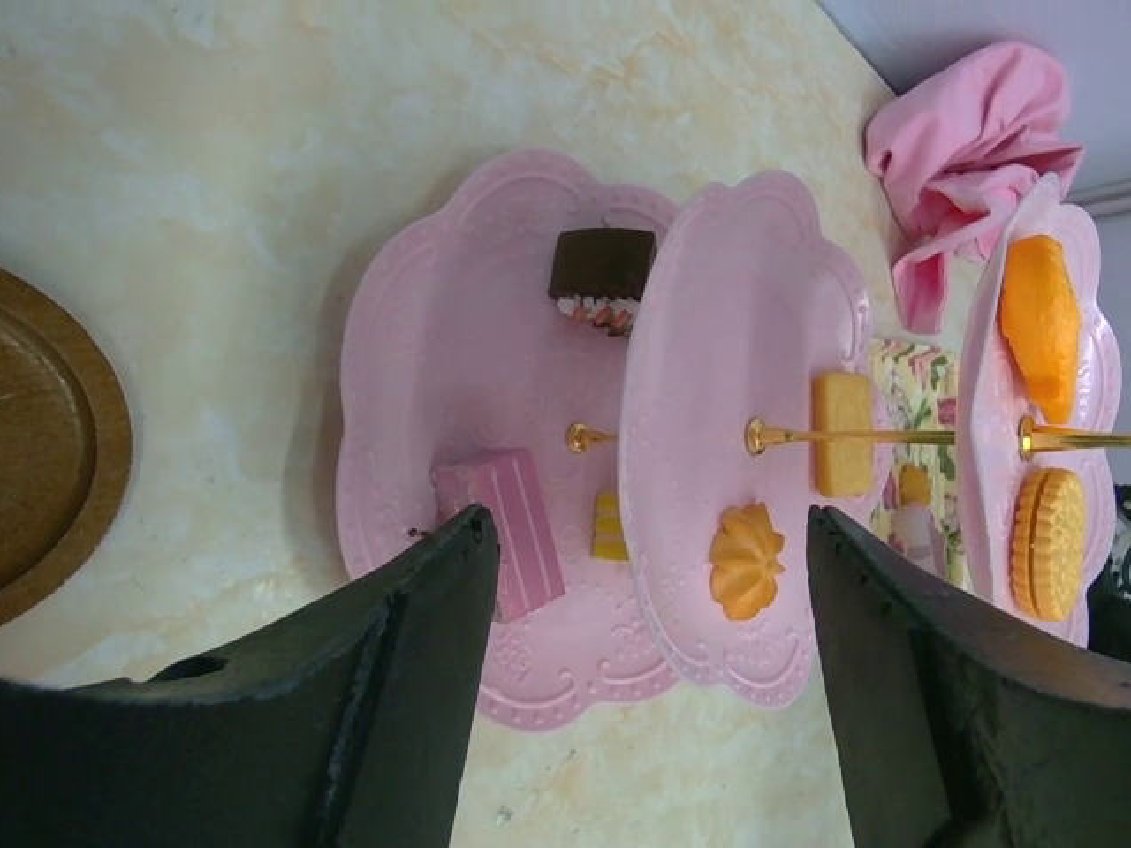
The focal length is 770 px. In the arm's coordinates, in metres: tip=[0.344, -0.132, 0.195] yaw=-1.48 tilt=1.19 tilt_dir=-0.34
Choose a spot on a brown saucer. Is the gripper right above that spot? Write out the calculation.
Brown saucer: pixel (11, 440)
Going straight down, the gripper lands at: (287, 523)
Gap right in the image ~ -0.080 m
Gap up in the image ~ 0.022 m
Image right, in the arm's axes = (cos(yaw), sin(yaw)) = (cos(-1.48), sin(-1.48)) = (0.091, -0.996)
Image up, in the arm's axes = (-sin(yaw), cos(yaw)) = (0.996, 0.091)
Move = gap right * image right + gap up * image up = -0.080 * (0.091, -0.996) + 0.022 * (0.996, 0.091) = (0.015, 0.082) m
New position = tip + move = (0.344, -0.132) + (0.015, 0.082) = (0.359, -0.050) m
Distance to move = sqrt(0.015**2 + 0.082**2) = 0.083 m
Lined up (within 0.02 m)? 0.083 >= 0.02, so no
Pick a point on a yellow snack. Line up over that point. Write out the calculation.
Yellow snack: pixel (1041, 310)
Going straight down, the gripper lands at: (287, 523)
Gap right in the image ~ 0.116 m
Gap up in the image ~ 0.060 m
Image right, in the arm's axes = (cos(yaw), sin(yaw)) = (cos(-1.48), sin(-1.48)) = (0.091, -0.996)
Image up, in the arm's axes = (-sin(yaw), cos(yaw)) = (0.996, 0.091)
Move = gap right * image right + gap up * image up = 0.116 * (0.091, -0.996) + 0.060 * (0.996, 0.091) = (0.070, -0.110) m
New position = tip + move = (0.344, -0.132) + (0.070, -0.110) = (0.414, -0.242) m
Distance to move = sqrt(0.070**2 + (-0.110)**2) = 0.130 m
Lined up already (within 0.02 m)? 0.130 >= 0.02, so no
